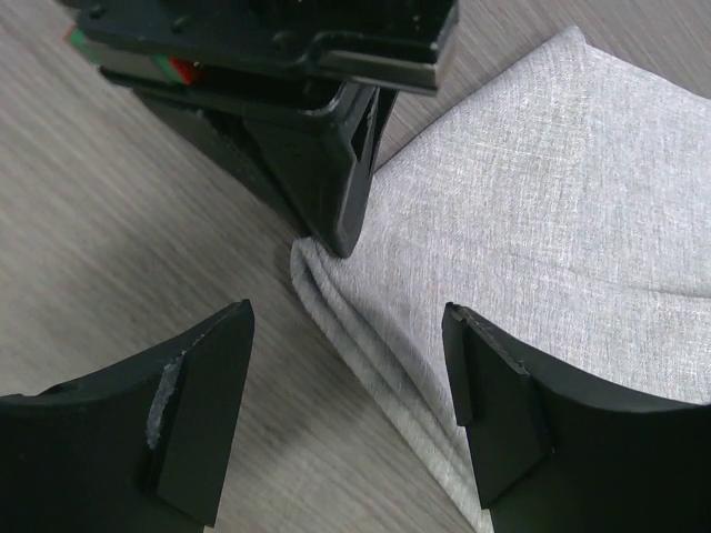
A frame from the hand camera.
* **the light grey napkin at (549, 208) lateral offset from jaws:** 10 cm right
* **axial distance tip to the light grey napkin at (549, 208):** 9 cm
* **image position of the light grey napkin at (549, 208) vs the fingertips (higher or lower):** higher
